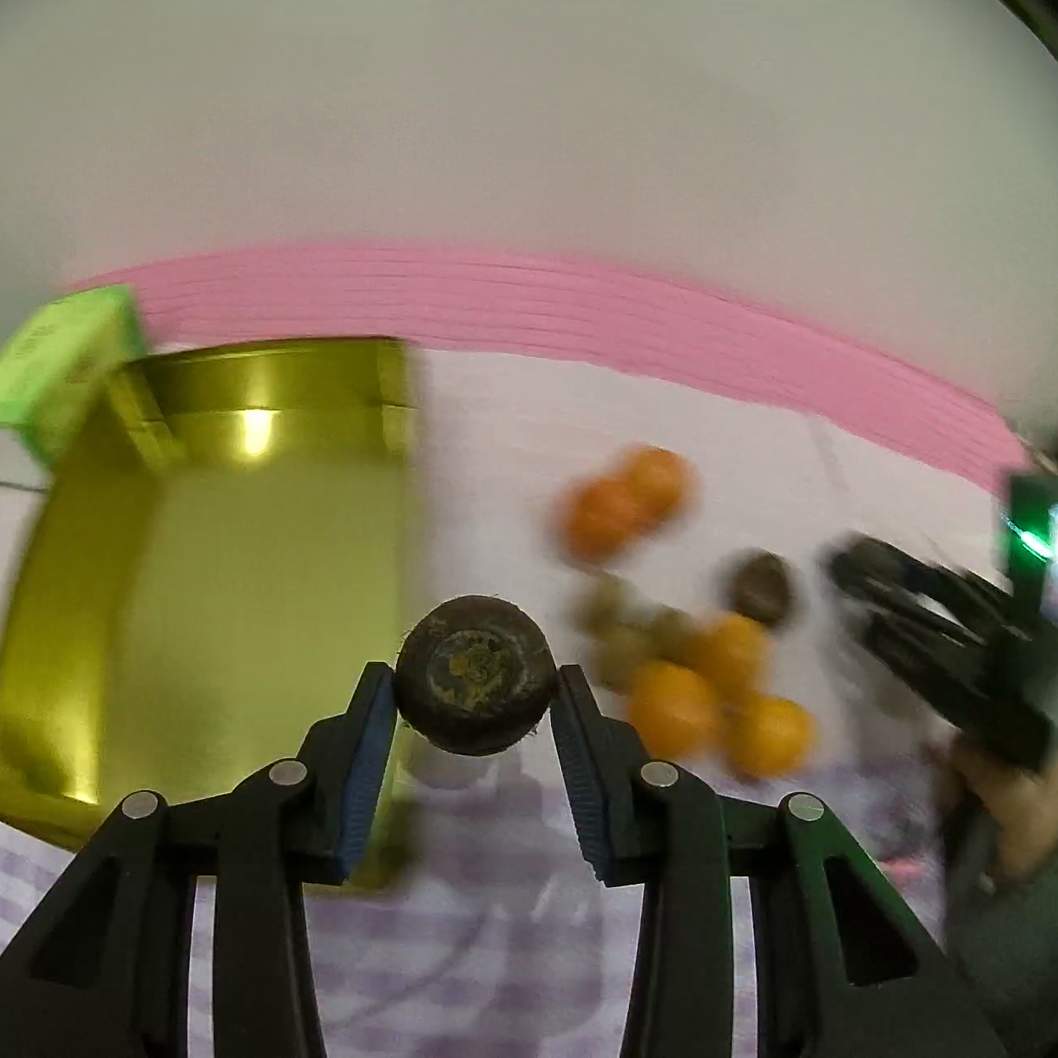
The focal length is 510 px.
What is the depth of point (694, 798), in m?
0.069
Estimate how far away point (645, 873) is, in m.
0.064
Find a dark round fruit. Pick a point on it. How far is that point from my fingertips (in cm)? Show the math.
Where the fingertips would meet: pixel (469, 676), depth ≈ 13.1 cm
Dark round fruit: pixel (475, 683), depth ≈ 11.0 cm
Ahead = object depth - fingertip depth = 11.0 - 13.1 = -2.1 cm
Right of the fingertips ≈ 0.1 cm
Down from the fingertips ≈ -0.4 cm
Distance = sqrt(ahead^2 + right^2 + down^2) = sqrt((-2.1)^2 + 0.1^2 + (-0.4)^2) = 2.1 cm
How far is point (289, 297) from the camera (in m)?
0.341
